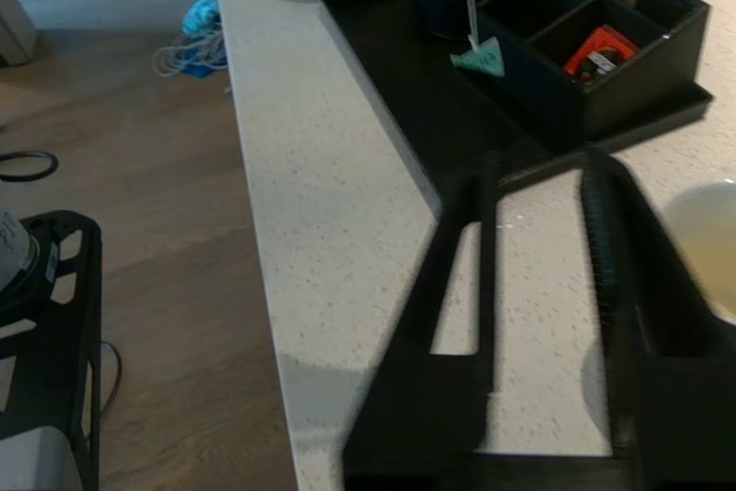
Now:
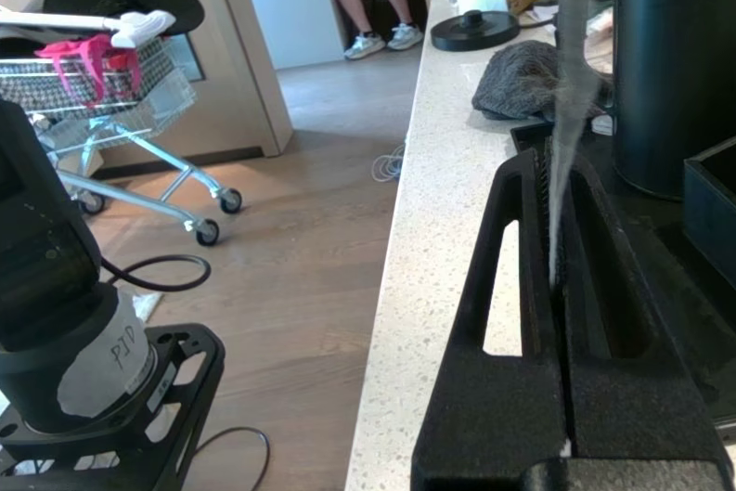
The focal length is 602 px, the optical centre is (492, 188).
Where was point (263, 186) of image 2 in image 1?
[18, 99]
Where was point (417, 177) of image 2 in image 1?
[243, 50]
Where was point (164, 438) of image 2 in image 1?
[72, 300]
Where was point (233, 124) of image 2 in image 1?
out of view
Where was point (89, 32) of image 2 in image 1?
out of view
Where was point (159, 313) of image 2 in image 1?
out of view
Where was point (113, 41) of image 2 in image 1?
out of view
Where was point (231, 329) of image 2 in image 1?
hidden
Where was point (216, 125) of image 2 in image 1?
out of view
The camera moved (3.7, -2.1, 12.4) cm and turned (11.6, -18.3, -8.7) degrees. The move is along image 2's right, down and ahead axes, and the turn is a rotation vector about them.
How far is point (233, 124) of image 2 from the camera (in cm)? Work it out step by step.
Same point in image 1: out of view, so can't triangulate
Depth: about 249.3 cm
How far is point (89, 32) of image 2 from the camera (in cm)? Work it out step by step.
Same point in image 1: out of view, so can't triangulate
Depth: about 171.0 cm
